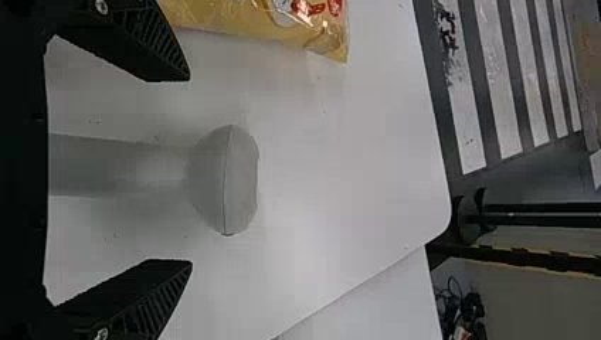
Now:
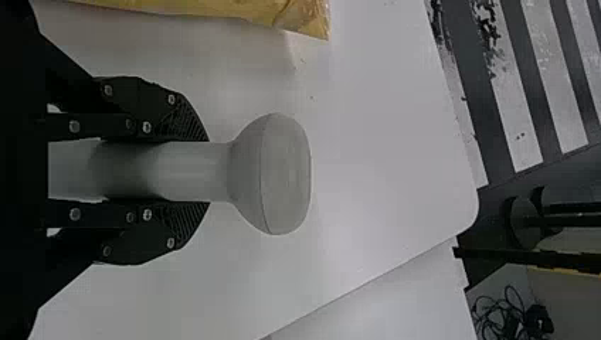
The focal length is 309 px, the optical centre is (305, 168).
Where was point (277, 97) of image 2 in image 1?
[297, 111]
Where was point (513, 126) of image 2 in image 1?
[464, 133]
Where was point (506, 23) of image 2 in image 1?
[464, 36]
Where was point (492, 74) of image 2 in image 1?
[449, 82]
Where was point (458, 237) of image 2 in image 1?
hidden
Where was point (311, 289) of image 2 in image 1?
[321, 287]
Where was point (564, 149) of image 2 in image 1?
[503, 155]
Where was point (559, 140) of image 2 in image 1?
[499, 147]
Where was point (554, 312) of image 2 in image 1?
[486, 299]
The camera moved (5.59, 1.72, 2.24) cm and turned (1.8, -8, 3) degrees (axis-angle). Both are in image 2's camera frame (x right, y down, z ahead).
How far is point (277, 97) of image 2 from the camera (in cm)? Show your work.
Same point in image 1: (297, 111)
Lens distortion: small
Corrected for the turn = (297, 111) rotated by (-1.8, 8, -3) degrees = (337, 120)
Shift in x = 337 - 277 = 60 px
Pixels from centre = 337 - 305 = 32 px
Depth = (focal length · move right - pixels from centre · move ahead) / shift = (309 · 5.59 - 32 · 2.24) / 60 = (1727.31 - 71.68) / 60 = 1655.63 / 60 = 27.6 cm
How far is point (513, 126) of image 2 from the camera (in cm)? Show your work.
Same point in image 1: (464, 133)
Lens distortion: small
Corrected for the turn = (464, 133) rotated by (-1.8, 8, -3) degrees = (520, 130)
Shift in x = 520 - 513 = 7 px, too small to triangulate
Depth by eye ≈ 199.1 cm
